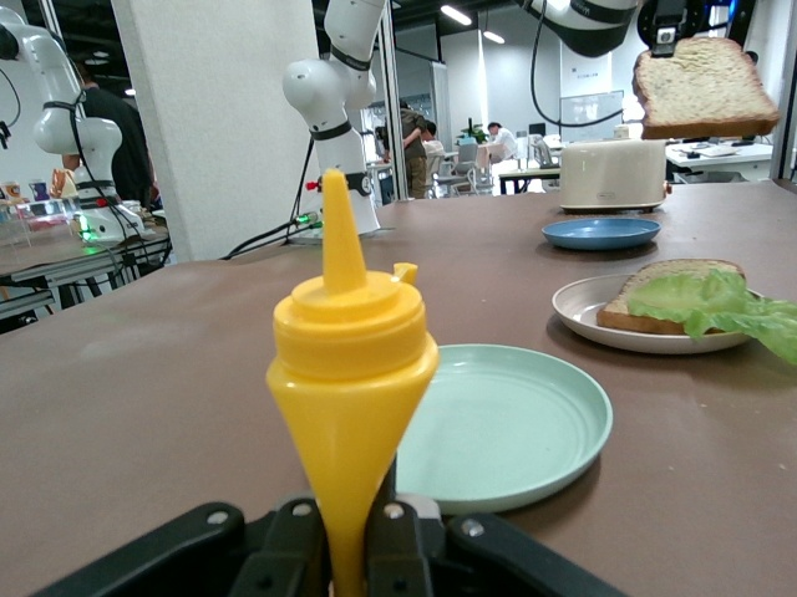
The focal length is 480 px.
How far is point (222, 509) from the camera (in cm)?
11.4
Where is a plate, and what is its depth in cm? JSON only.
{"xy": [511, 422], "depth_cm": 34.4}
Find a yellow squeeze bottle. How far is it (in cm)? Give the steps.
Location: (350, 373)
Edge pixels: (272, 363), (415, 408)
Size in pixels = √((415 - 272)² + (408 - 363)²) = 150 px
Actual size ≈ 3.7 cm
Distance = focal length × actual size / size in pixels = 480 × 3.7 / 150 = 11.8 cm
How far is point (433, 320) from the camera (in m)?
0.573
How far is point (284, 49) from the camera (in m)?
1.442
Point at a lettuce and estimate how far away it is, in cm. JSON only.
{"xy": [717, 301], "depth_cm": 42.3}
